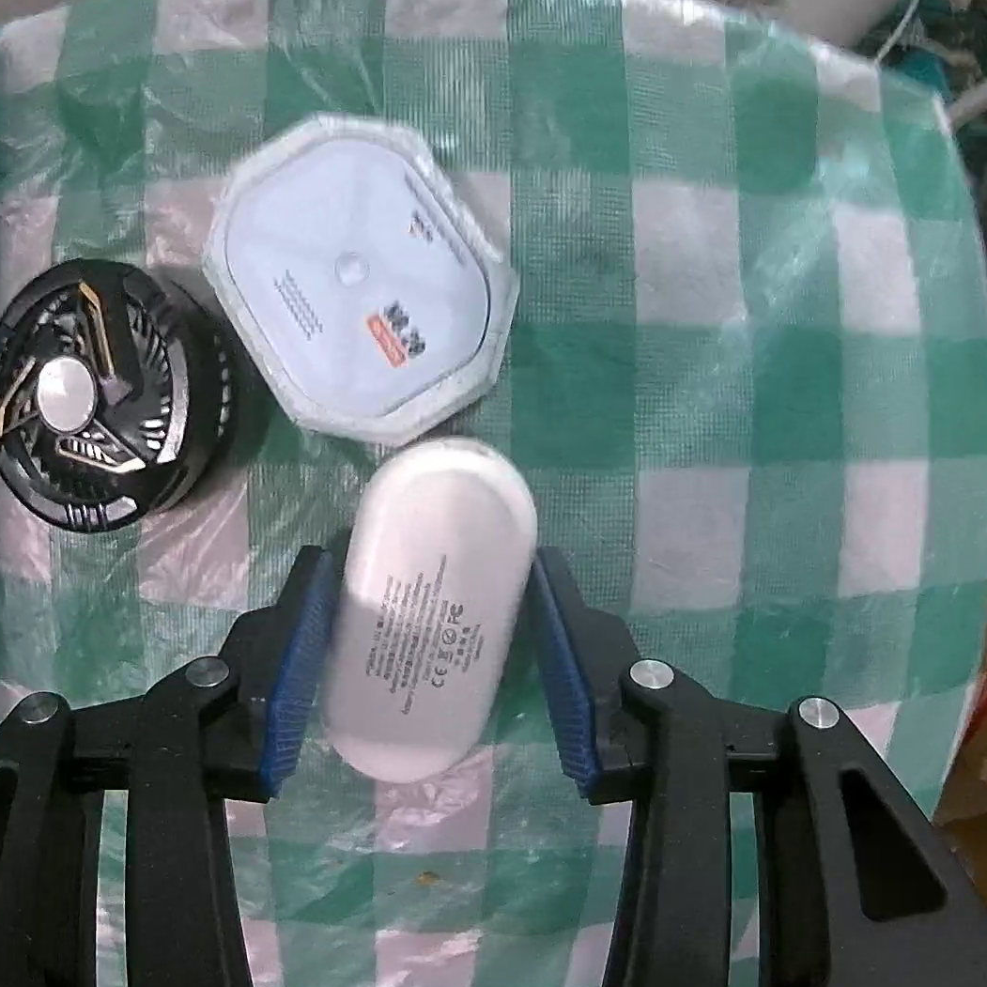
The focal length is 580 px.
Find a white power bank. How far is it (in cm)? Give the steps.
Position in the image: (431, 610)
Edge pixels: (342, 588), (511, 632)
Size in the image = sqrt((511 - 342)**2 + (632 - 588)**2) = 175 px
Physical size ~ 3.5 cm
Distance = focal length * physical size / size in the image = 580 * 3.5 / 175 = 11.6 cm
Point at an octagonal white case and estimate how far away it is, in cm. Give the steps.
Position in the image: (361, 300)
Edge pixels: (248, 351), (468, 208)
Size in the image = sqrt((468 - 248)**2 + (351 - 208)**2) = 262 px
Physical size ~ 5.2 cm
Distance = focal length * physical size / size in the image = 580 * 5.2 / 262 = 11.5 cm
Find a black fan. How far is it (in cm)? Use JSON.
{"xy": [98, 394], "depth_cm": 10.3}
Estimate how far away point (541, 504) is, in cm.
13.0
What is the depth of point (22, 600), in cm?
12.7
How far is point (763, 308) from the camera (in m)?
0.13
